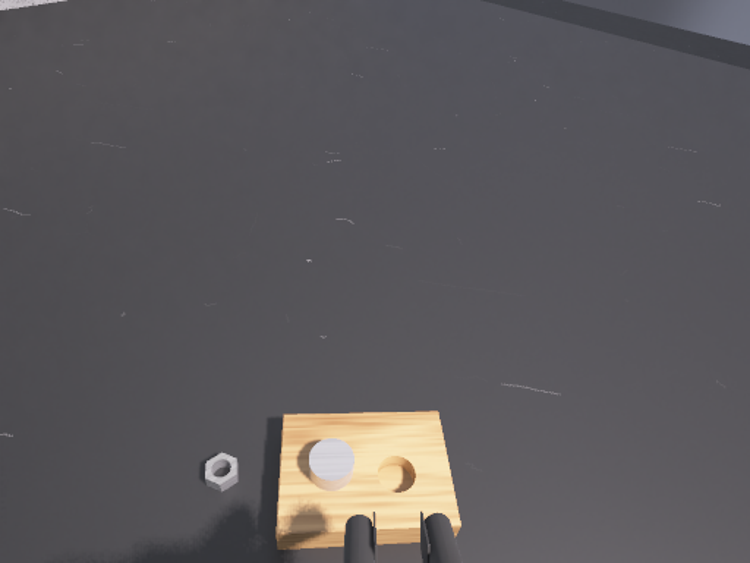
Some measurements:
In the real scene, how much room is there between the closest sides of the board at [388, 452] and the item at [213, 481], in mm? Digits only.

19

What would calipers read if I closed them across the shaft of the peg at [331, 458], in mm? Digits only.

18

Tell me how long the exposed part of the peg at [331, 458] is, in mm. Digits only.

9

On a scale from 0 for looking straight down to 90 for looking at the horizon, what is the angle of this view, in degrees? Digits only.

48

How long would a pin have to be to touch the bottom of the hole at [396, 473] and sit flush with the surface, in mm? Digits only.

8

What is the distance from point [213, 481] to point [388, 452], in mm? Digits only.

75

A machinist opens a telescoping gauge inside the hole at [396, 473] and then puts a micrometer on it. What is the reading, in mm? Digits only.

16

